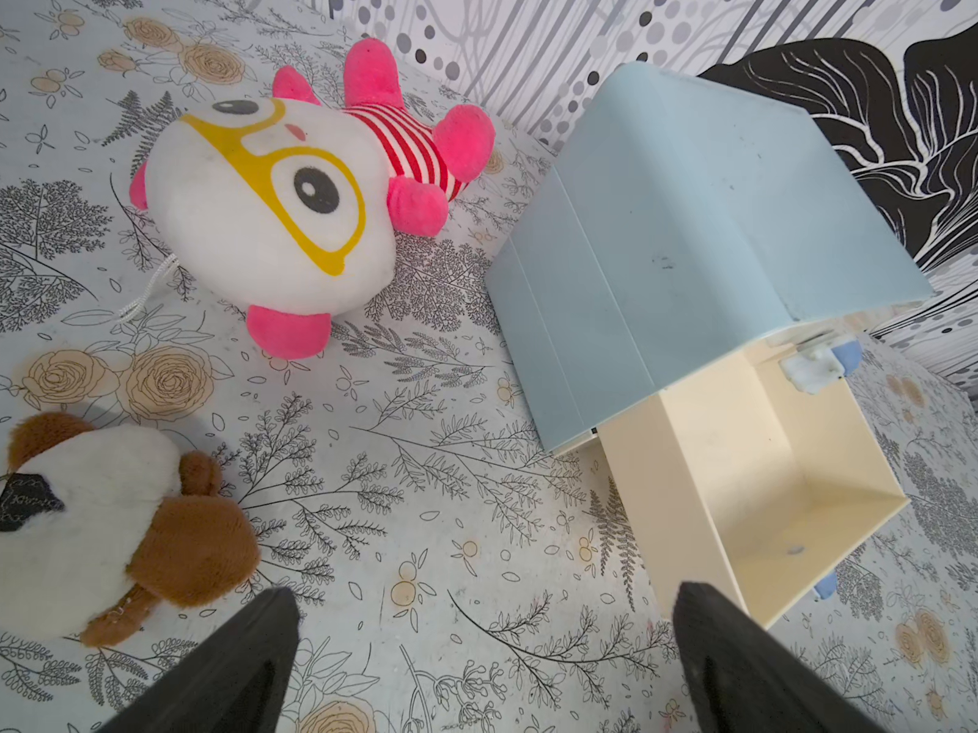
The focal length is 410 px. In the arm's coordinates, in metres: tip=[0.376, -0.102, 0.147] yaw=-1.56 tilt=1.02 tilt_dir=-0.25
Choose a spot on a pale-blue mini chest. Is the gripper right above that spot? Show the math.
Pale-blue mini chest: pixel (681, 210)
Spot straight below the gripper: (371, 606)
Gap right in the picture: about 0.079 m
Gap up in the picture: about 0.132 m
Picture right, in the arm's axes = (cos(yaw), sin(yaw)) = (cos(-1.56), sin(-1.56)) = (0.011, -1.000)
Picture up, in the arm's axes = (-sin(yaw), cos(yaw)) = (1.000, 0.011)
Move = gap right * picture right + gap up * picture up = 0.079 * (0.011, -1.000) + 0.132 * (1.000, 0.011) = (0.133, -0.078) m
New position = tip + move = (0.376, -0.102) + (0.133, -0.078) = (0.509, -0.180) m
Distance to move = sqrt(0.133^2 + (-0.078)^2) = 0.154 m
Lined up (within 0.02 m)? 0.154 >= 0.02, so no
